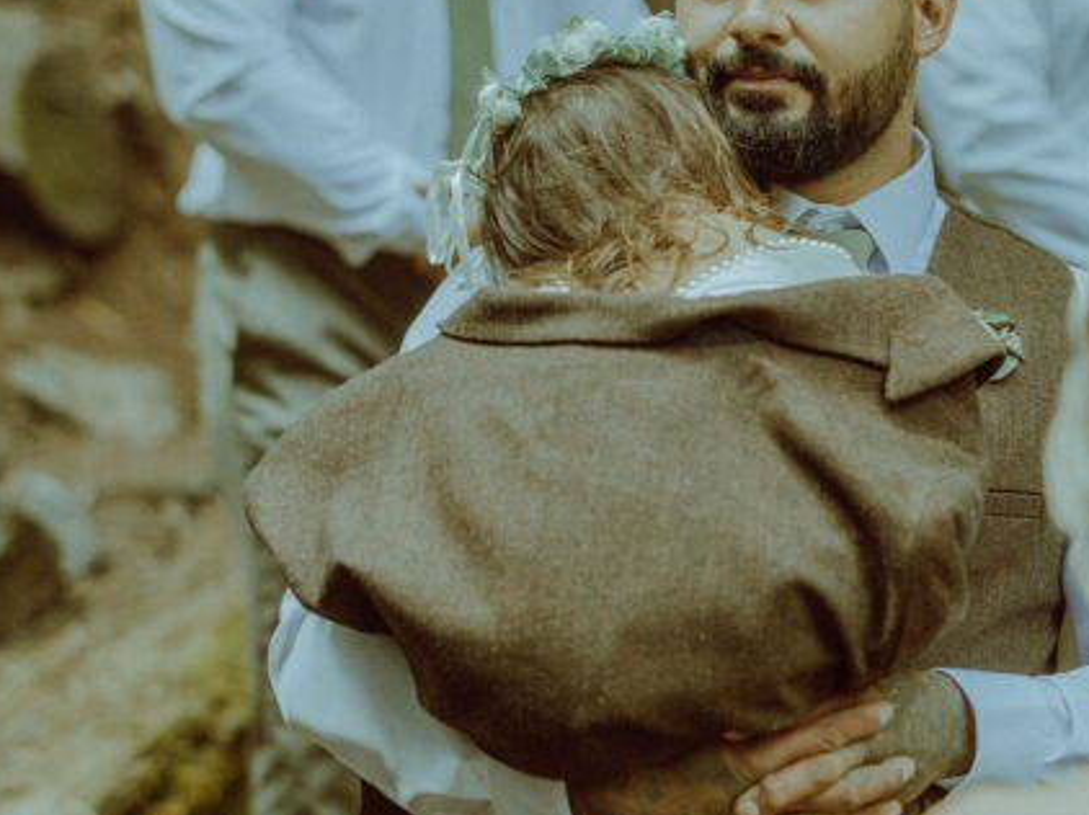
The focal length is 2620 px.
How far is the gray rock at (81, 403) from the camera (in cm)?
587.1
